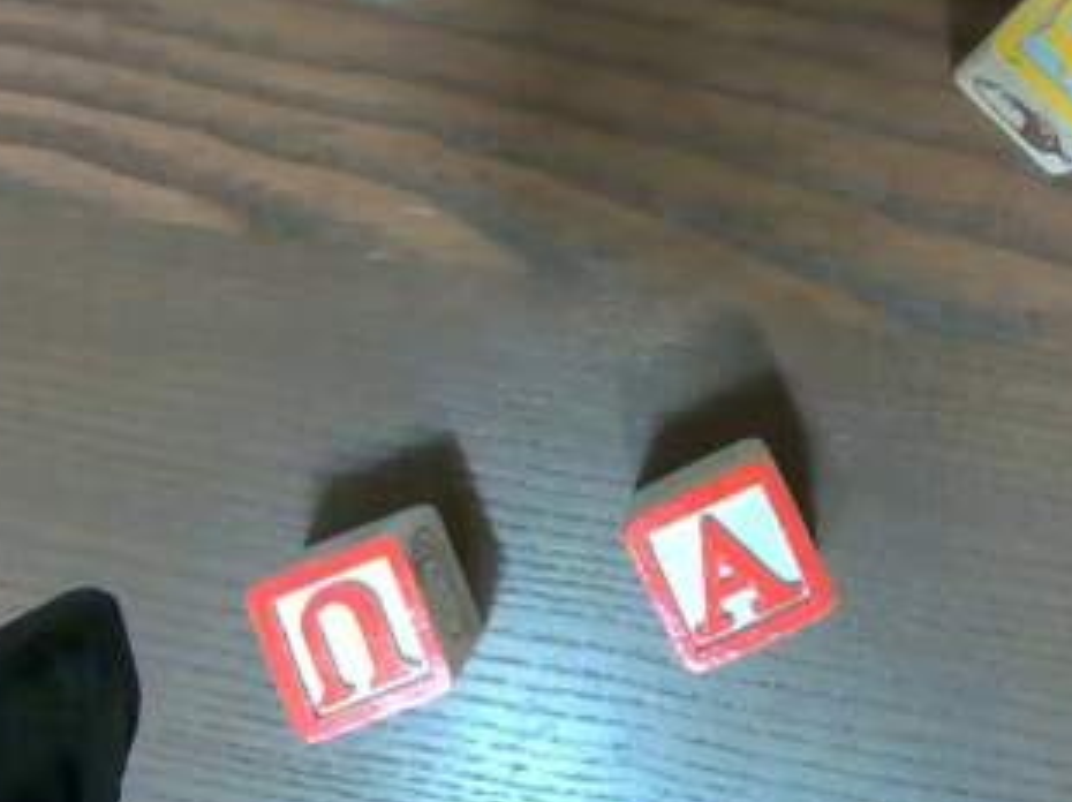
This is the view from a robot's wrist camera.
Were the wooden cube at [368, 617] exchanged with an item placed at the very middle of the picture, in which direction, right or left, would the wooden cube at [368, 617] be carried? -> right
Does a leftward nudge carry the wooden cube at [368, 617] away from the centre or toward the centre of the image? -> away from the centre
